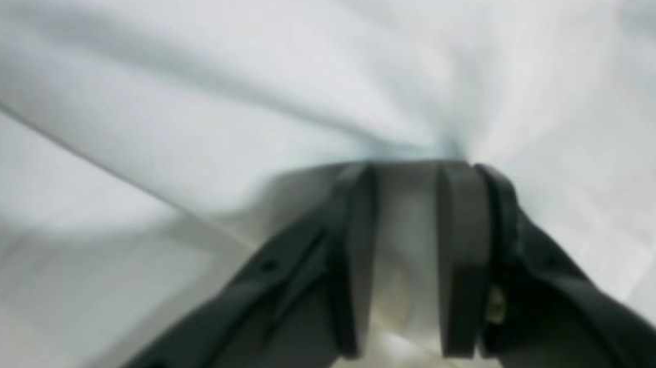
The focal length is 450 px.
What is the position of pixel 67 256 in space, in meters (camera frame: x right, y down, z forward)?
(-0.063, 0.019, 0.126)

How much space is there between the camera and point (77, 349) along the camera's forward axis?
0.126m

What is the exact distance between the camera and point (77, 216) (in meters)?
0.126

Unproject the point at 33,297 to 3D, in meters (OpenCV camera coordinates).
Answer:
(-0.072, 0.029, 0.126)

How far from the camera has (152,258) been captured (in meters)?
0.126

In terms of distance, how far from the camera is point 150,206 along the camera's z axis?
4.80 inches

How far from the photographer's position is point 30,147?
123 mm

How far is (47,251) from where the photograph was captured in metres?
0.126

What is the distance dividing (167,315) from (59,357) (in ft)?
0.091

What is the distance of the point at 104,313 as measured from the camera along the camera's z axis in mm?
126

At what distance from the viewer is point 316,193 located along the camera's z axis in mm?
120

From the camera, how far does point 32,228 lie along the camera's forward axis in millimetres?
126

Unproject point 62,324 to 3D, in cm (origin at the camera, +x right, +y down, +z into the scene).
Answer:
(-6.6, 3.6, 12.6)

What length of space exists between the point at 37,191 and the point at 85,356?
0.043m
